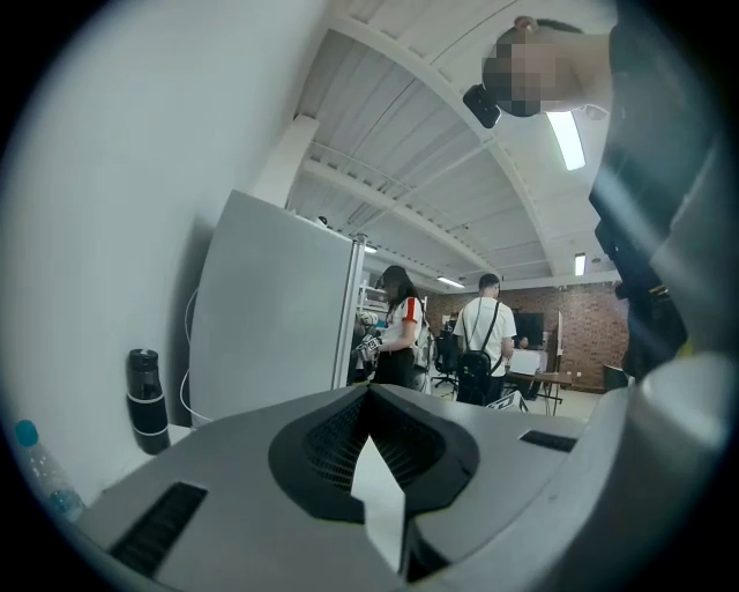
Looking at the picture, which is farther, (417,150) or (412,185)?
(412,185)

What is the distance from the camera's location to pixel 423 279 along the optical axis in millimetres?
4778

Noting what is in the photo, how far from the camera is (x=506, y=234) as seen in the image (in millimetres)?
2566

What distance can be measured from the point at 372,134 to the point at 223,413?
228.5 cm

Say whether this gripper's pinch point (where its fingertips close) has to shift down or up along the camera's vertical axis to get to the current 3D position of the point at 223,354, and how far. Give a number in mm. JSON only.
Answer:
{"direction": "down", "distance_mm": 115}

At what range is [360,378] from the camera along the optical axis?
223.7cm

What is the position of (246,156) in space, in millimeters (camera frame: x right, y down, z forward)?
(-608, -698, 624)

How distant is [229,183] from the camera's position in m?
0.573

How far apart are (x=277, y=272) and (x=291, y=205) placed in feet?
9.723

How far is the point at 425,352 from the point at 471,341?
1.235ft

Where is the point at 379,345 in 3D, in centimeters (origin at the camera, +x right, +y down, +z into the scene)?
(7.7, 36.1, 128.2)

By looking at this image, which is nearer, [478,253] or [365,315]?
[365,315]

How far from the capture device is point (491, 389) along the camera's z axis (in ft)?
3.572

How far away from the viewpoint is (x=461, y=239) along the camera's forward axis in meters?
3.140

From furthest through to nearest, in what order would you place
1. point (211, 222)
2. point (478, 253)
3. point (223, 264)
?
point (478, 253)
point (211, 222)
point (223, 264)

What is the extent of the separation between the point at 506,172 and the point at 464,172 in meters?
0.509

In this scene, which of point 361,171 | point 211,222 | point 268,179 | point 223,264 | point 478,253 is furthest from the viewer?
point 478,253

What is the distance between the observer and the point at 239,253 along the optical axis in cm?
44.7

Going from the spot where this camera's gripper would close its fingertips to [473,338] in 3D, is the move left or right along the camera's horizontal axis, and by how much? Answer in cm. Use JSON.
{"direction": "right", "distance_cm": 80.9}

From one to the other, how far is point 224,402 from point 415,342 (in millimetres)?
1183

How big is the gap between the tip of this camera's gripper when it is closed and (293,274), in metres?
0.541

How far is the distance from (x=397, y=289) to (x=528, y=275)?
484.9 cm

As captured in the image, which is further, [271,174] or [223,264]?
[271,174]

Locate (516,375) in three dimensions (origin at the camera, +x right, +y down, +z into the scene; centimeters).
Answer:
(167.1, 88.7, 153.8)

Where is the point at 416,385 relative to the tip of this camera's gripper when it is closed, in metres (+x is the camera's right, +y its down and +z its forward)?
(0.358, 0.634, 1.138)

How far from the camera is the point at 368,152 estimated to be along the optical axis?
5.303ft

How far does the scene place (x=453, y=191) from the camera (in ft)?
6.523
